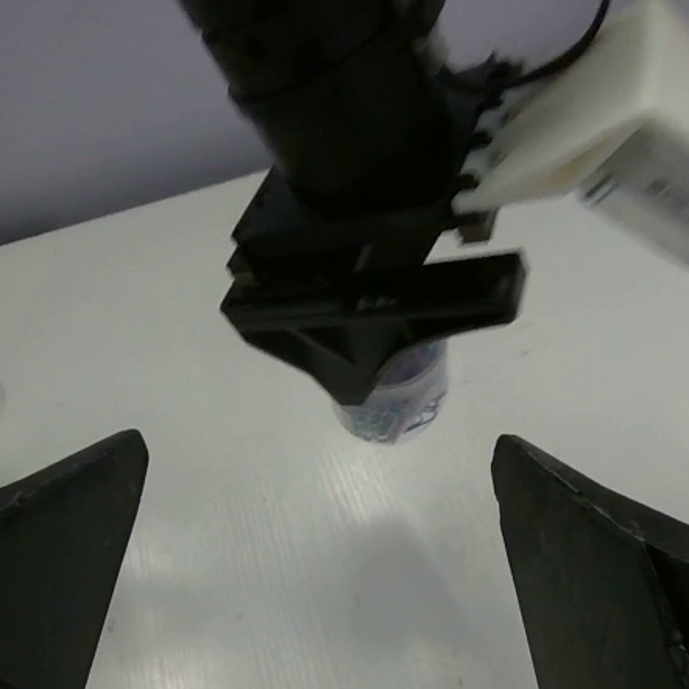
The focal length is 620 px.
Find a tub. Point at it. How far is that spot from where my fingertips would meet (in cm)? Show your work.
Where the fingertips would meet: at (316, 447), depth ≈ 14.9 cm
Tub: at (396, 399), depth ≈ 27.3 cm
Forward = object depth - fingertip depth = 27.3 - 14.9 = 12.4 cm
Right of the fingertips ≈ 3.1 cm
Down from the fingertips ≈ -0.6 cm
Total distance = √(forward² + right² + down²) = √(12.4² + 3.1² + (-0.6)²) = 12.8 cm
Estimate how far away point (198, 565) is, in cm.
41.2
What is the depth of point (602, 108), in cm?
13.7
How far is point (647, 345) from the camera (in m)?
0.49
